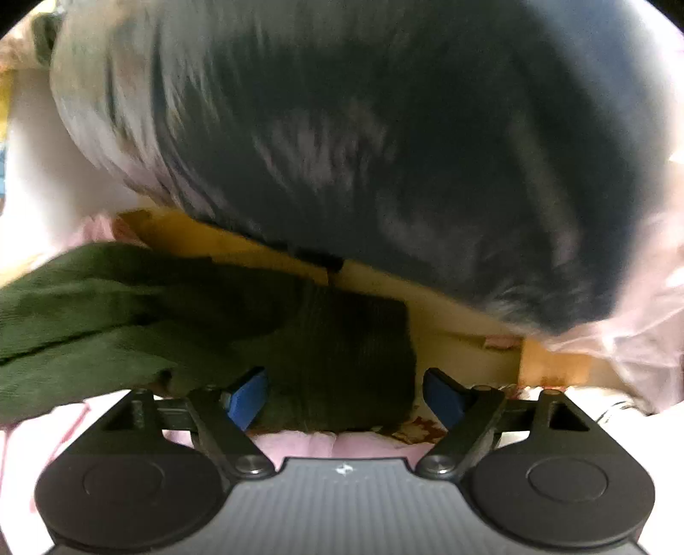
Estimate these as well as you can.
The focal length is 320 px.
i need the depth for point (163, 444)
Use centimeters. about 5.6 cm
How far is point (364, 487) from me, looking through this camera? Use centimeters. about 5.0 cm
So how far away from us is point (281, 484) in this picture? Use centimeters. about 5.0 cm
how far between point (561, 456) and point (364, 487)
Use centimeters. about 4.2 cm
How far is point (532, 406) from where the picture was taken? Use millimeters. about 79 mm
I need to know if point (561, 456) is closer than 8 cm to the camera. yes
